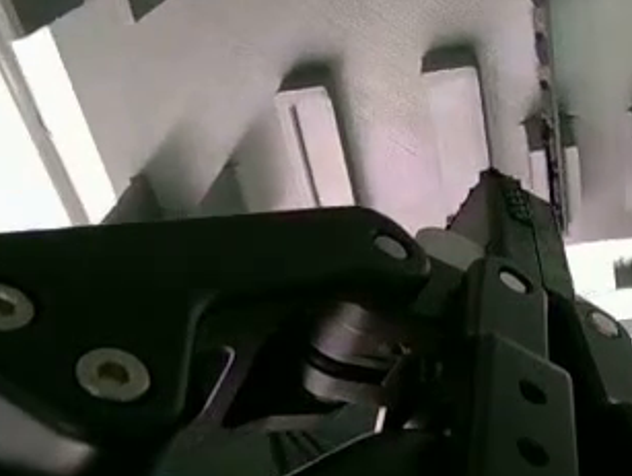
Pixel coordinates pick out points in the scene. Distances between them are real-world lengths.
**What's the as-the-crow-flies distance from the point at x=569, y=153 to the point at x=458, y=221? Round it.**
Roughly 10 cm in a straight line.

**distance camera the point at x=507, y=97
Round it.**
Estimated at 26 cm.

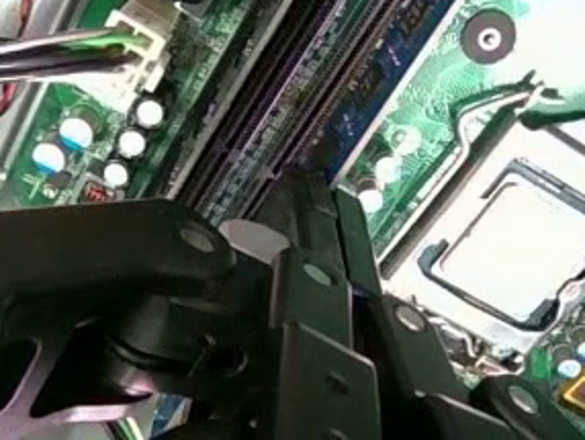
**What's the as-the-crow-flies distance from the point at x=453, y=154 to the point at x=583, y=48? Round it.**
Roughly 4 cm in a straight line.

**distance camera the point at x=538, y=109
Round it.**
Estimated at 19 cm.

